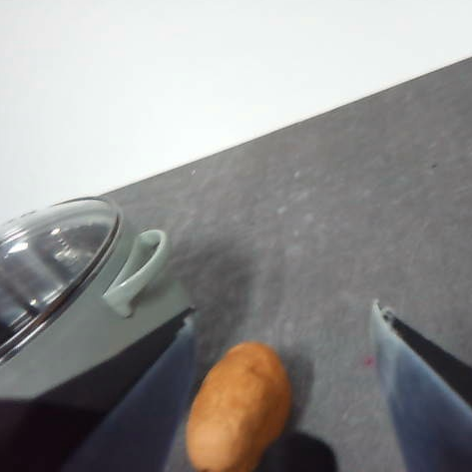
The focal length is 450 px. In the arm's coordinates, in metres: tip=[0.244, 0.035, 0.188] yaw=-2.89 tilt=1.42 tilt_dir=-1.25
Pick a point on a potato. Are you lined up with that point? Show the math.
Potato: pixel (237, 406)
Spot straight below the gripper: below the image
Gap right in the image ≈ -0.085 m
Gap up in the image ≈ 0.084 m
Image right, in the arm's axes = (cos(yaw), sin(yaw)) = (cos(-2.89), sin(-2.89)) = (-0.969, -0.249)
Image up, in the arm's axes = (-sin(yaw), cos(yaw)) = (0.249, -0.969)
Move = gap right × image right + gap up × image up = -0.085 × (-0.969, -0.249) + 0.084 × (0.249, -0.969) = (0.103, -0.060) m
New position = tip + move = (0.244, 0.035) + (0.103, -0.060) = (0.347, -0.025) m
Distance to move = √(0.103² + (-0.060)²) = 0.119 m
Lined up (within 0.02 m)? 0.119 ≥ 0.02, so no
